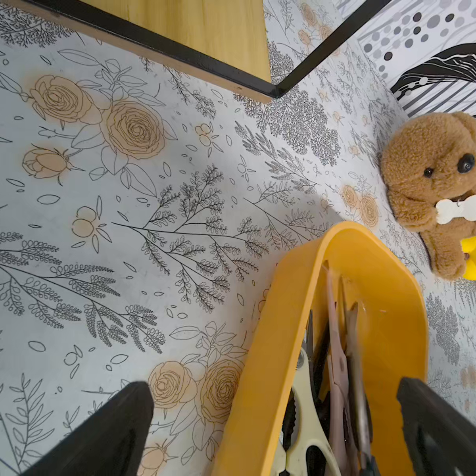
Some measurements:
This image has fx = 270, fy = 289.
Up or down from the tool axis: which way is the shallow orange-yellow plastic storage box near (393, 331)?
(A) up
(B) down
(B)
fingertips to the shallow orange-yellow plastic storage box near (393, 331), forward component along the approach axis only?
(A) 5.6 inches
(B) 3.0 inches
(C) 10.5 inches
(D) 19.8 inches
(A)
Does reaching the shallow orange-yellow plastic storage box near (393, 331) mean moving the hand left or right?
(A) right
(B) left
(A)
